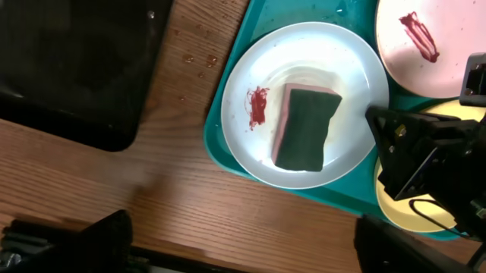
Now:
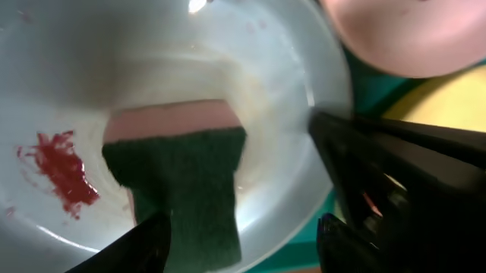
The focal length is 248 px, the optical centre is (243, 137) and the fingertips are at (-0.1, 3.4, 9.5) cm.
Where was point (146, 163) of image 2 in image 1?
[303, 100]
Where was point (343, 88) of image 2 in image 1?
[387, 95]
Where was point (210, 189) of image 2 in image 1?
[321, 122]
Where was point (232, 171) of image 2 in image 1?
[329, 118]
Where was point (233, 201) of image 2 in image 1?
[325, 138]
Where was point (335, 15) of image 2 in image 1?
[385, 63]
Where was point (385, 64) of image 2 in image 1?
[411, 88]
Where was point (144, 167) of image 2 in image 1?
[302, 101]
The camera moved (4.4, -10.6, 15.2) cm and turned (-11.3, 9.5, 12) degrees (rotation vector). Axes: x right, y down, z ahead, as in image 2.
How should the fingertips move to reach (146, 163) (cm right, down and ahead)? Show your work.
Same point in image 1: (303, 100)
Lens distortion: small
Corrected for the turn = (303, 100) rotated by (11.3, -9.5, -12) degrees = (249, 42)
Disparity in y = 42 − 163 = -121 px
Pixels from centre = 42 − 137 = -95 px
Depth = (focal length × move down − pixels from centre × move ahead) ÷ disparity = (248 × (-10.6) − (-95) × 15.2) ÷ (-121) = (-2628.8 − (-1444)) ÷ (-121) = -1184.8 ÷ (-121) = 9.8 cm
Right of the camera = (x − centre x) × depth ÷ focal length = (146 − 243) × 9.8 ÷ 248 = -3.8 cm
Down from the camera = (y − centre y) × depth ÷ focal length = (163 − 137) × 9.8 ÷ 248 = 1.0 cm
Offset = (right, down, depth) − fingertips = (-3.8, 1.0, 9.8) − (-0.1, 3.4, 9.5) = (-3.7, -2.4, 0.3) cm
Between the fingers? no
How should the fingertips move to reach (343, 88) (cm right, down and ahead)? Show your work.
Same point in image 1: (387, 95)
Lens distortion: small
Corrected for the turn = (387, 95) rotated by (11.3, -9.5, -12) degrees = (327, 23)
Disparity in y = 23 − 88 = -65 px
Pixels from centre = 23 − 137 = -114 px
Depth = (focal length × move down − pixels from centre × move ahead) ÷ disparity = (248 × (-10.6) − (-114) × 15.2) ÷ (-65) = (-2628.8 − (-1732.8)) ÷ (-65) = -896 ÷ (-65) = 13.8 cm
Right of the camera = (x − centre x) × depth ÷ focal length = (343 − 243) × 13.8 ÷ 248 = 5.6 cm
Down from the camera = (y − centre y) × depth ÷ focal length = (88 − 137) × 13.8 ÷ 248 = -2.7 cm
Offset = (right, down, depth) − fingertips = (5.6, -2.7, 13.8) − (-0.1, 3.4, 9.5) = (5.7, -6.1, 4.3) cm
Between the fingers? no
